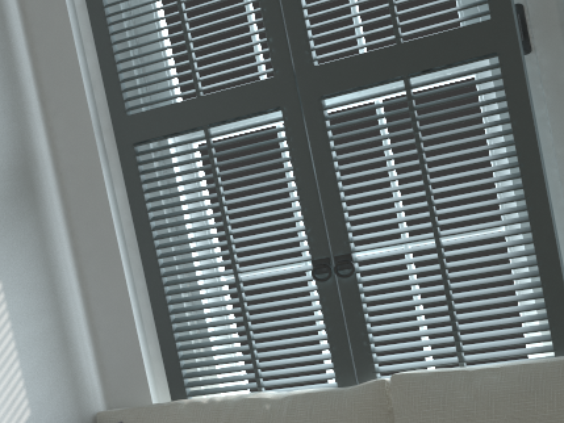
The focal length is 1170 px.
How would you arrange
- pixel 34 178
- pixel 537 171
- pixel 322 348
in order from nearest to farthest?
pixel 537 171 → pixel 322 348 → pixel 34 178

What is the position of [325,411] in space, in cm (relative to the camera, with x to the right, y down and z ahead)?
(8, 39, 224)

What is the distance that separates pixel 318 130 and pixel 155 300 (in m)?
0.52

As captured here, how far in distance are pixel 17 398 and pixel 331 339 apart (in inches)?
25.1

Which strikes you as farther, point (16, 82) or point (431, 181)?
point (16, 82)

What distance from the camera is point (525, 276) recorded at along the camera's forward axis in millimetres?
2138

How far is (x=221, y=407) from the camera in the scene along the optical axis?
7.74ft

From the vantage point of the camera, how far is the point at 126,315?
253 centimetres

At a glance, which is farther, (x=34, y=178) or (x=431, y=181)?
(x=34, y=178)

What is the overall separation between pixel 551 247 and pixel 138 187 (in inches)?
34.0

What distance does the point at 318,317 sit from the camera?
7.61 ft

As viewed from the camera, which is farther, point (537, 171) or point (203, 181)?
point (203, 181)

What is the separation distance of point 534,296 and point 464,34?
49cm

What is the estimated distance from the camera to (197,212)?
251cm

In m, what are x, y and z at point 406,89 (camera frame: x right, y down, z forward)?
(0.23, -0.22, 2.19)

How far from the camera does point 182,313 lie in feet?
8.23

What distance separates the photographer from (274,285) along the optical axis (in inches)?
92.3

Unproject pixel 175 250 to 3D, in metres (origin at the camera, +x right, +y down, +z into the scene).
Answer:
(-0.23, 0.08, 2.51)

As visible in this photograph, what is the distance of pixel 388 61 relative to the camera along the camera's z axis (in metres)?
2.20

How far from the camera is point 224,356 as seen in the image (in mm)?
2522

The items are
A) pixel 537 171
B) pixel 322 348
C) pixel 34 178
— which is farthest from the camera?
pixel 34 178

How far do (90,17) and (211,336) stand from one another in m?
0.72

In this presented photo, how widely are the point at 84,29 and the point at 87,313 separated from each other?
2.03ft
